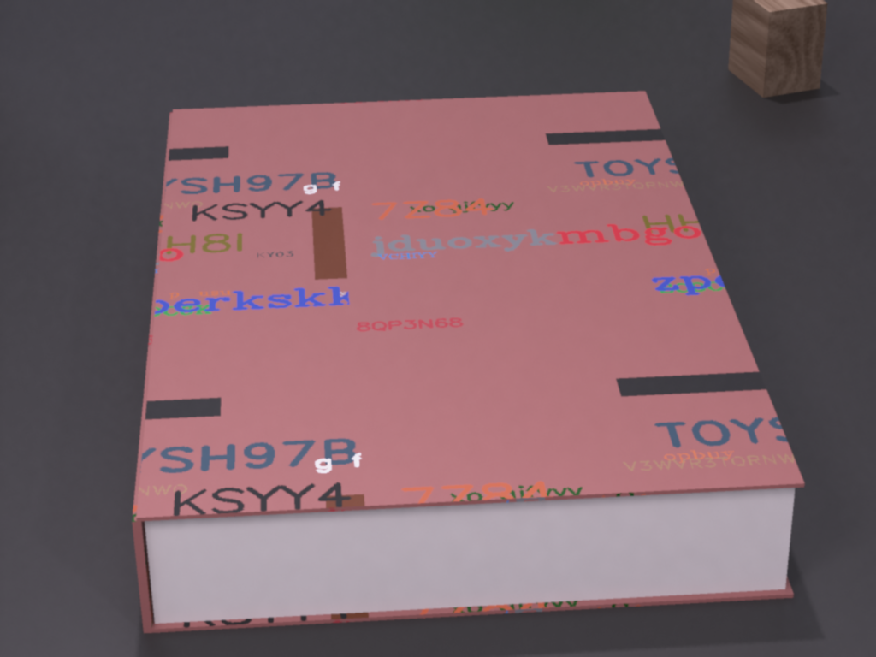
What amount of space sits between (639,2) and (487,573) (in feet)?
1.263

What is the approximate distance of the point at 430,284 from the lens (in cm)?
53.4

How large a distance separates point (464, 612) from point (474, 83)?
304 millimetres

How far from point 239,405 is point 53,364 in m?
0.098

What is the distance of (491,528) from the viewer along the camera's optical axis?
0.456 metres

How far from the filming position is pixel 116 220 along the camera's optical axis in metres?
0.637

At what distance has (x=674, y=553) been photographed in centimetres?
46.3

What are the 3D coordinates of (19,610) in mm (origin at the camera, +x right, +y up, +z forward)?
(-96, -65, 468)

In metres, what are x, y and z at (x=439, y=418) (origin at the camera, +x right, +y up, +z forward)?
(0.000, -0.021, 0.478)

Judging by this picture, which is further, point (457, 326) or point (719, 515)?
point (457, 326)

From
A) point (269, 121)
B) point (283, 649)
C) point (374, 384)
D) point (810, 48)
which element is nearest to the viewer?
point (283, 649)

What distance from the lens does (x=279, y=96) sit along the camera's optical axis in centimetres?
71.9

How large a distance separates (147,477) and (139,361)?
0.110 metres

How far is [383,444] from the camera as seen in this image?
0.469 metres

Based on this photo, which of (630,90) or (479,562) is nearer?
(479,562)

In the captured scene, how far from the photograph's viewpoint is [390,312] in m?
0.521

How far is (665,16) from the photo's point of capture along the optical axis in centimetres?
78.0
